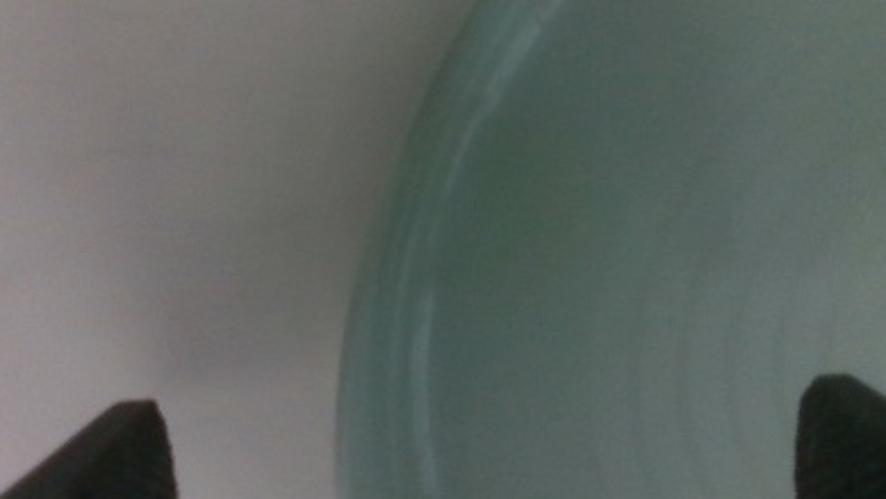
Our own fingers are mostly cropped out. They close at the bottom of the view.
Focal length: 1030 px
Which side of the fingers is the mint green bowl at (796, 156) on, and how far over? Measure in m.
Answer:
Maybe 0.045 m right.
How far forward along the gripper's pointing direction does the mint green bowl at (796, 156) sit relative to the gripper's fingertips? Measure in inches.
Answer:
1.7 in along the approach axis.
